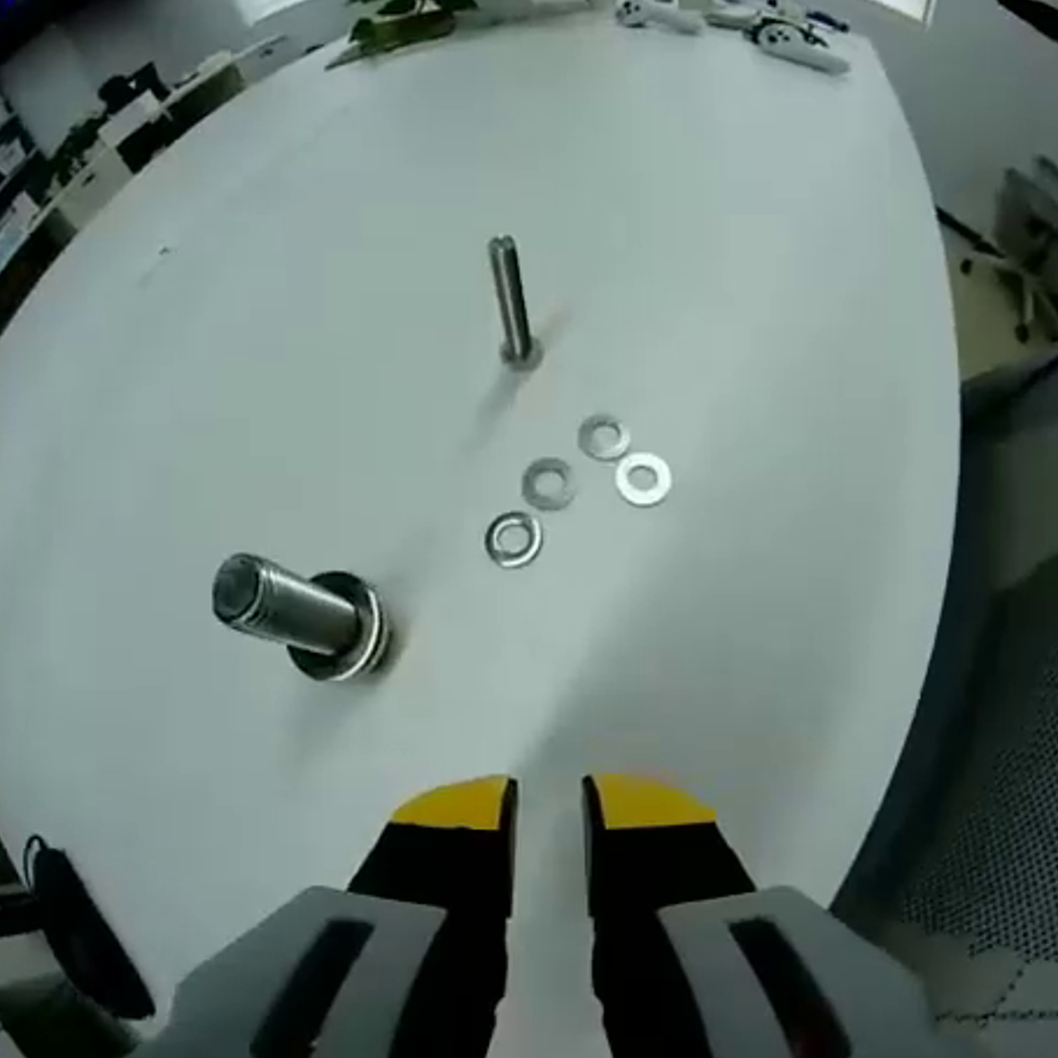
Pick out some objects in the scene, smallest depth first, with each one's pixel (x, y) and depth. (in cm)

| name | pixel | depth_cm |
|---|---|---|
| large metal bolt | [332, 625] | 13.4 |
| metal washer | [532, 492] | 17.7 |
| metal washer | [588, 429] | 18.2 |
| large metal bolt | [520, 348] | 18.3 |

